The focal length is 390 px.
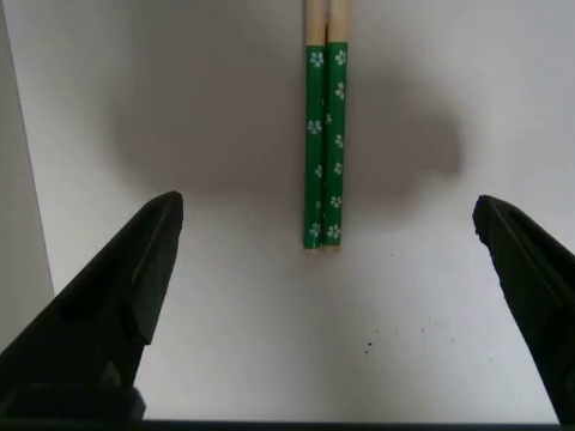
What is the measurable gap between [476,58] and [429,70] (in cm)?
1.8

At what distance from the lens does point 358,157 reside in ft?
0.507

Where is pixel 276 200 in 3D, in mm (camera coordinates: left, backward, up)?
(5, -161, 6)

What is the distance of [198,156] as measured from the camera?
157mm

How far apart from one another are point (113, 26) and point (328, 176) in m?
0.097

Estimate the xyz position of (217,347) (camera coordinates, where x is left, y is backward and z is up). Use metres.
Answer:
(0.032, -0.179, -0.060)

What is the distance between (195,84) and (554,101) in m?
0.137

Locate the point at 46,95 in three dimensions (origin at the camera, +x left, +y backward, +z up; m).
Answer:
(0.092, -0.151, 0.046)

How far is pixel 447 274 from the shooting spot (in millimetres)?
165

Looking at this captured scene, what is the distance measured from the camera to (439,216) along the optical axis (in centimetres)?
15.9

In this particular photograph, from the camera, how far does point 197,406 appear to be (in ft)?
0.618

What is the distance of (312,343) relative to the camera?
177mm

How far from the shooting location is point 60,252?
0.170m

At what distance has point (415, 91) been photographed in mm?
147

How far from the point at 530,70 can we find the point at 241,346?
0.164 m

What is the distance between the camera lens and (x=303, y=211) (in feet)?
0.528

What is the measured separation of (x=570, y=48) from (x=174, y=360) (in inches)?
8.20
